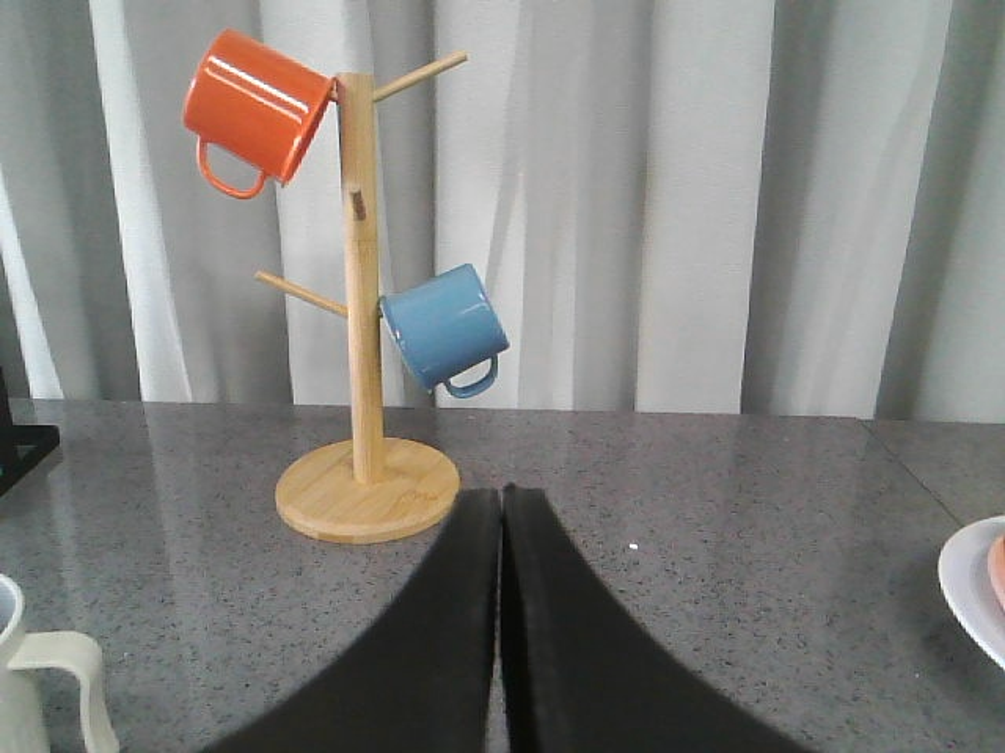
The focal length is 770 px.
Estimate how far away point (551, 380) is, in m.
0.706
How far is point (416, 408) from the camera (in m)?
0.702
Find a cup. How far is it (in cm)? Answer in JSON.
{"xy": [256, 102], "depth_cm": 43.4}
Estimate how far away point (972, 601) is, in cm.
41.4
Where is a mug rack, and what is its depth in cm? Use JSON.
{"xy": [371, 487], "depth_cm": 55.5}
